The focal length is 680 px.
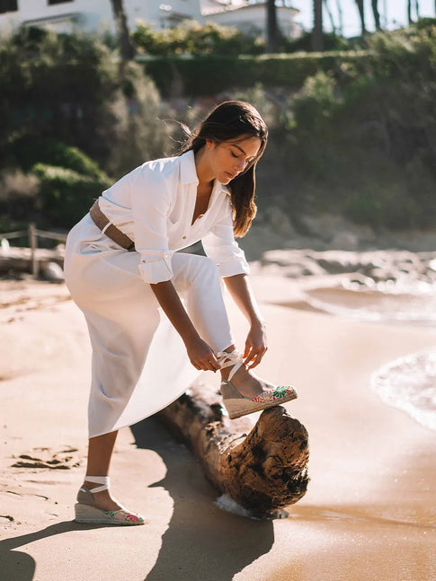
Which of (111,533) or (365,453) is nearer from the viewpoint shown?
(111,533)

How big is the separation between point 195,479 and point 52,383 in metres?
1.78

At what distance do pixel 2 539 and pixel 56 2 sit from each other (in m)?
33.3

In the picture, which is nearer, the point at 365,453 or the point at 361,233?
the point at 365,453

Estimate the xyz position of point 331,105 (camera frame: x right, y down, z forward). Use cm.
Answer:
(329, -538, 1964)

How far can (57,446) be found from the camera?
3.70m

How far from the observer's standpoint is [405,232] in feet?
56.0

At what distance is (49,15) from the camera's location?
31828mm

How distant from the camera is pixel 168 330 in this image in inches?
115

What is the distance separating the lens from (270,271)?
40.8 ft

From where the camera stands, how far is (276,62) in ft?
72.2

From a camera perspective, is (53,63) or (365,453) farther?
(53,63)

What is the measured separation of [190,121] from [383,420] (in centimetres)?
1417

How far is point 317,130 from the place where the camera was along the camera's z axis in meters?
19.4

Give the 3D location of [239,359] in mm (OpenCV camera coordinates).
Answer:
(85, 273, 2666)

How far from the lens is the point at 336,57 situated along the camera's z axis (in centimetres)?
2191

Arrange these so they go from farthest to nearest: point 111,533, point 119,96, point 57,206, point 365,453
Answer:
point 119,96 > point 57,206 > point 365,453 > point 111,533

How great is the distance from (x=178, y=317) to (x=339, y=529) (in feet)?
3.84

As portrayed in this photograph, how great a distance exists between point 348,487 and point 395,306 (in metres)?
6.86

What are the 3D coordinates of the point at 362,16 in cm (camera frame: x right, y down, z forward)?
(670, -1270, 3130)

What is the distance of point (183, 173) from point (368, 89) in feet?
61.6

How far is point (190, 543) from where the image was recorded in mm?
2635

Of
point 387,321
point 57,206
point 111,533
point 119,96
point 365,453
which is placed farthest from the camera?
point 119,96
